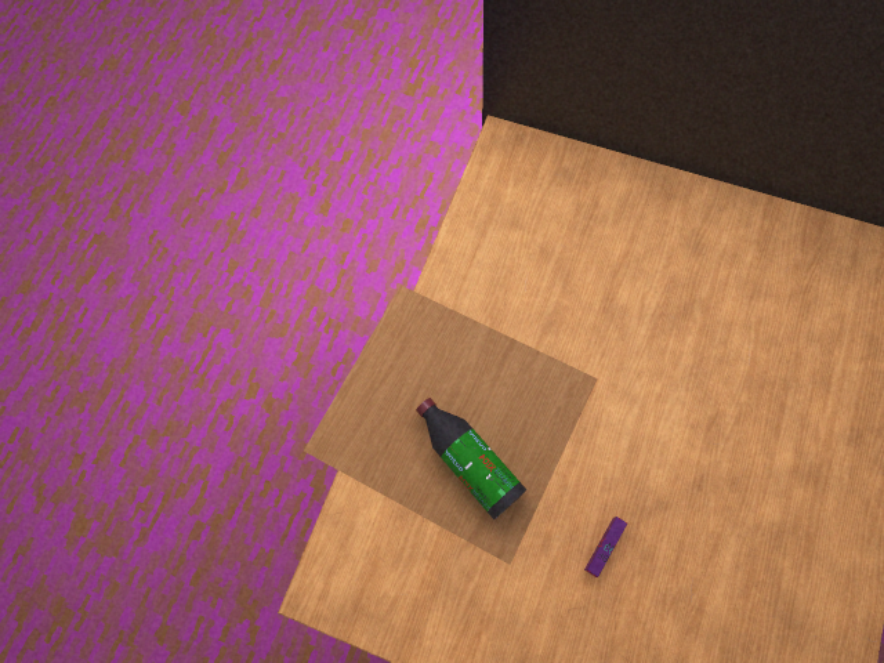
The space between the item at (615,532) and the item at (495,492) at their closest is 5.0 in.
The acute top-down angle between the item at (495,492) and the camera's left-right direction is 50°.
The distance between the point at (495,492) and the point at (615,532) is 7.2 in.
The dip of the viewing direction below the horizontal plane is 71°.
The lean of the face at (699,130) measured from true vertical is 0°.
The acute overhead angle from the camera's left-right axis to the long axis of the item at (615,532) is 57°.
